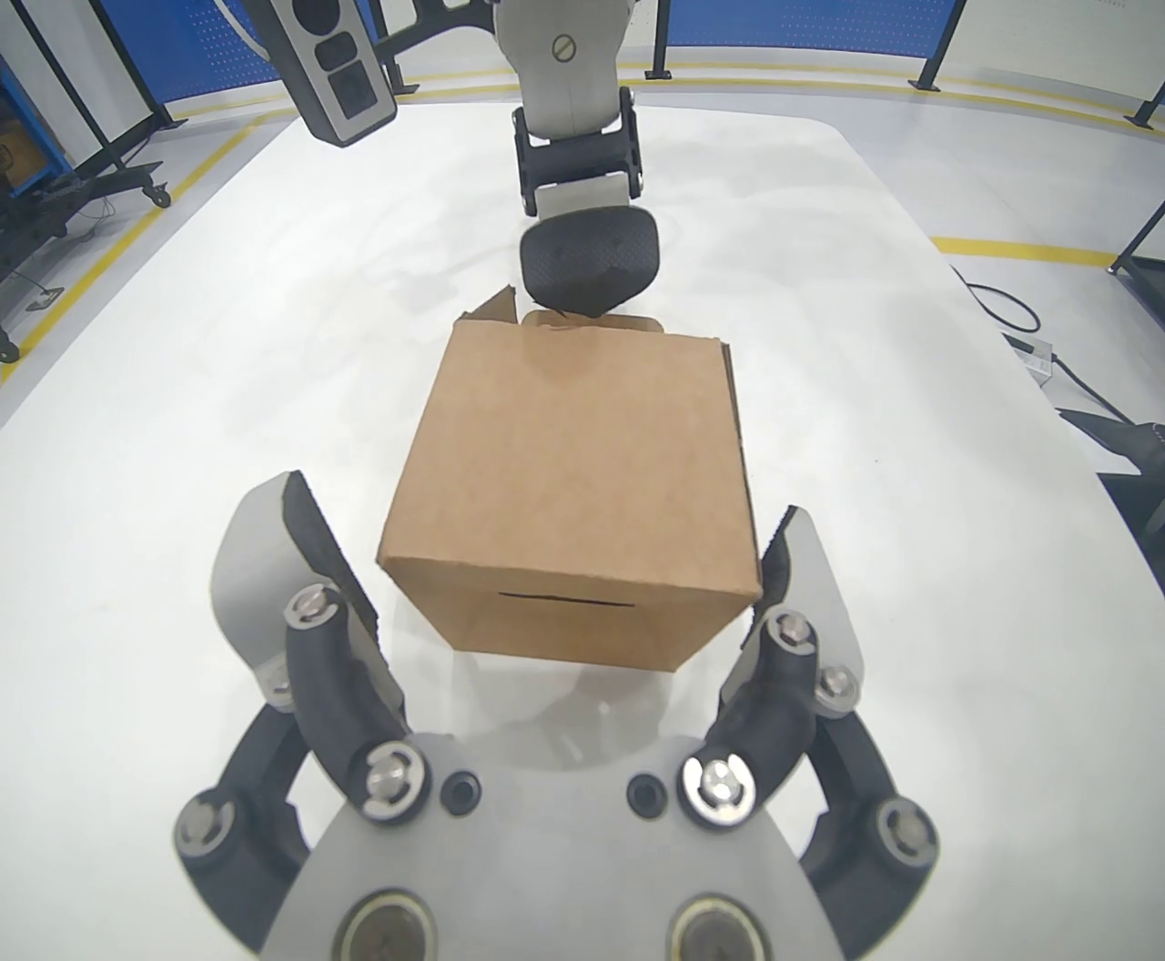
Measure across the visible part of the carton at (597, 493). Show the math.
Actual size ≈ 8.1 cm
Opposite edges: (410, 452), (755, 528)
Size in the image = √((755 − 410)² + (528 − 452)²) = 353 px
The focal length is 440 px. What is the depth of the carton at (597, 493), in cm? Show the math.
Depth = focal length × actual size ÷ size in the image = 440 × 8.1 ÷ 353 = 10.1 cm
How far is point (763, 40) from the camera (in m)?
2.125
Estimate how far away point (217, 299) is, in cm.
27.8
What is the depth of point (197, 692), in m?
0.149
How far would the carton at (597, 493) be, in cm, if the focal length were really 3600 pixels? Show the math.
Depth = focal length × actual size ÷ size in the image = 3600 × 8.1 ÷ 353 = 82.6 cm
